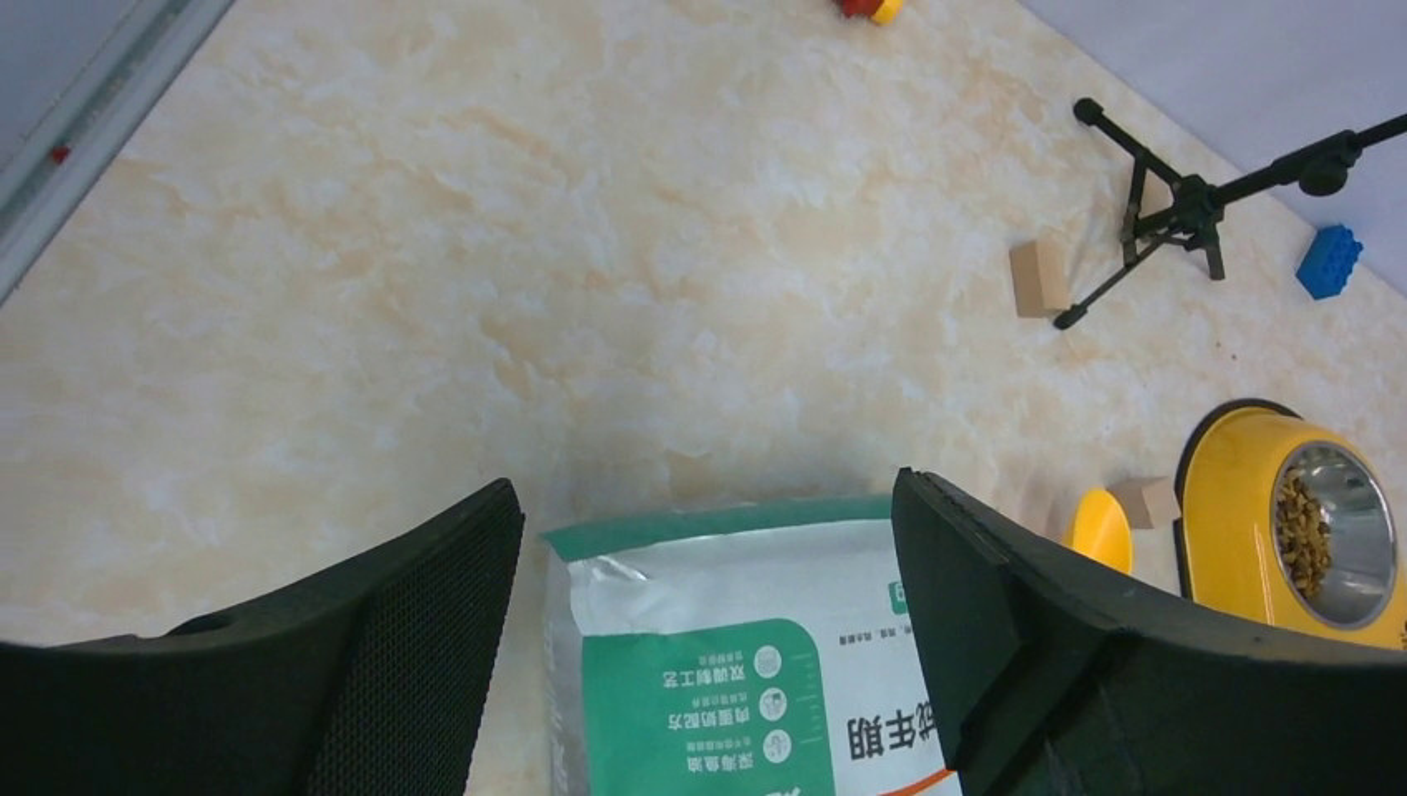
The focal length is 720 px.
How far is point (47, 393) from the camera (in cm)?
31.6
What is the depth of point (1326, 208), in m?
0.638
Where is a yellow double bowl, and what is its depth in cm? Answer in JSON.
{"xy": [1253, 443], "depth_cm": 54.1}
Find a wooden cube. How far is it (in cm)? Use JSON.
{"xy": [1037, 269], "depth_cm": 50.0}
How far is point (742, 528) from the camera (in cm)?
31.3
